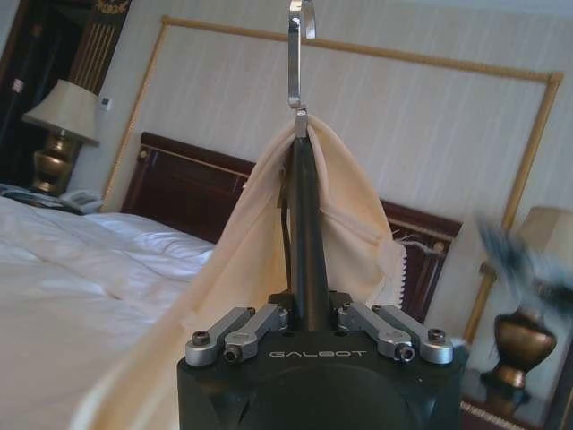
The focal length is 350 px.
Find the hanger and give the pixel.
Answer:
[306,233]

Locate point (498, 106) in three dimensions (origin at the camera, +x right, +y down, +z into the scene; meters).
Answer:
(1.029, -0.553, 1.715)

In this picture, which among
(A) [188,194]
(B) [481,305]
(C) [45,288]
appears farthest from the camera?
(A) [188,194]

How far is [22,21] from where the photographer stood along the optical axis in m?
2.931

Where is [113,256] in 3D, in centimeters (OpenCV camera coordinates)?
(-54.5, 11.7, 109.4)

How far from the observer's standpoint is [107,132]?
8.119 feet

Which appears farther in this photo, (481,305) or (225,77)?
(225,77)

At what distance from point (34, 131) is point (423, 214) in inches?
130.16

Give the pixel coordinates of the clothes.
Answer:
(354,210)

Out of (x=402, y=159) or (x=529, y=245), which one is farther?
(x=402, y=159)

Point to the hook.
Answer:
[294, 55]

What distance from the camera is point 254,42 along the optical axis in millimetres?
2185

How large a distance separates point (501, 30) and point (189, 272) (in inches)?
74.20

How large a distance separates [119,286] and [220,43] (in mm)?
1853

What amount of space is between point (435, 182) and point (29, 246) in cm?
170.9

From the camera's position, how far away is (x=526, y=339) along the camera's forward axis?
1.304 m

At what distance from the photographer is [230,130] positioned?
7.100 ft

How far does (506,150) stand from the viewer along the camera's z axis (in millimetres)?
1682

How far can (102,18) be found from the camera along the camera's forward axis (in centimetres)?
259.0

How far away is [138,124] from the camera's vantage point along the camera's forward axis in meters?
2.397
